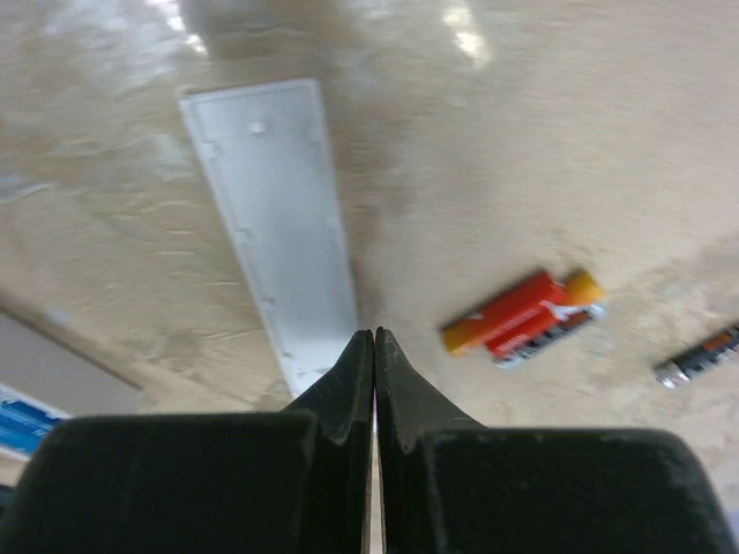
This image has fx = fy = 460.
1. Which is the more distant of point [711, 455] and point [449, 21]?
point [711, 455]
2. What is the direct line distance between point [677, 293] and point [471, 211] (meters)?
approx. 0.100 m
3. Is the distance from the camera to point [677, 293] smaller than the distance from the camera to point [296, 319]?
no
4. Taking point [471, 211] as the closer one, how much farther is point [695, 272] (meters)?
approx. 0.035 m
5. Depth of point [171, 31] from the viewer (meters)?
approx. 0.088 m
